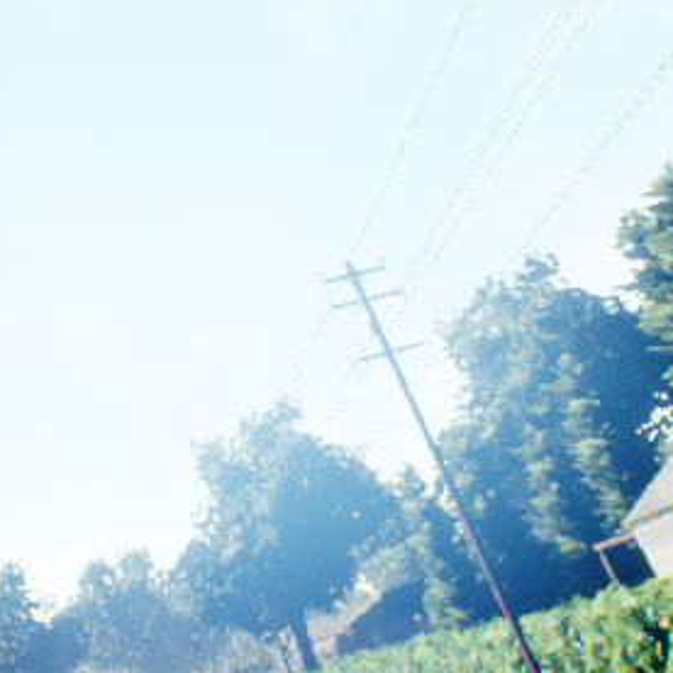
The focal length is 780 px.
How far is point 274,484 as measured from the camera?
66.6 metres

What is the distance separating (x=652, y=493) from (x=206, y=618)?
49.0 metres

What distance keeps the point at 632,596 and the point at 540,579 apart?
130ft

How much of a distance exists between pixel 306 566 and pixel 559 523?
67.4ft

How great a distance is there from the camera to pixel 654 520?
102ft

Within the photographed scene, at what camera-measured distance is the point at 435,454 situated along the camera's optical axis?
21.5m

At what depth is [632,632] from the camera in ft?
57.2

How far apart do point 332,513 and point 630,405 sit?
3020 centimetres

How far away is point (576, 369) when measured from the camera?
207 ft

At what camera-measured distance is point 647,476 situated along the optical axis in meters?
60.6

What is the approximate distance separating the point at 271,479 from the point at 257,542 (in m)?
6.31

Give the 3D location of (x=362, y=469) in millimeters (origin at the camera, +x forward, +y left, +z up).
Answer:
(79840, -1571, -12807)

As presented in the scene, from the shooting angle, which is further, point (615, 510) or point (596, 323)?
point (596, 323)

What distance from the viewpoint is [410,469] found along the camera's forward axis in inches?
2255

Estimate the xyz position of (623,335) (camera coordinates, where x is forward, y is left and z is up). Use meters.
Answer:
(78.94, -24.89, 0.48)

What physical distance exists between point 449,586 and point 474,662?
98.6 ft

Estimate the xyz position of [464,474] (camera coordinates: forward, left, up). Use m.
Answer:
(57.54, -7.98, -9.26)

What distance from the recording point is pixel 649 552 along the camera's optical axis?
3190cm

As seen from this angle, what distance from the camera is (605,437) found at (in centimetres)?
6135
